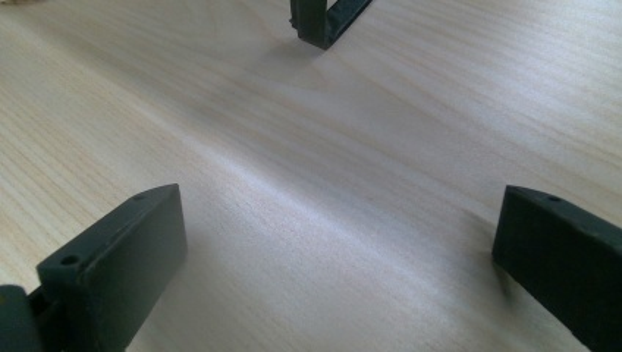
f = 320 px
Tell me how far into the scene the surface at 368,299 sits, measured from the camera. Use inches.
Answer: 3.6
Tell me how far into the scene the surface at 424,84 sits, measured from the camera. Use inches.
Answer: 5.1
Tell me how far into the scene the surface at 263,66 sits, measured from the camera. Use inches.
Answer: 5.2
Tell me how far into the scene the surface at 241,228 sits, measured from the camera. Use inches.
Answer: 4.0
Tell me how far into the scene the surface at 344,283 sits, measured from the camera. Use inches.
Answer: 3.7
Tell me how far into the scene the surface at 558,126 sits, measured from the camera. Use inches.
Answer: 4.7
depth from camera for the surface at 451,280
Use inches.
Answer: 3.7
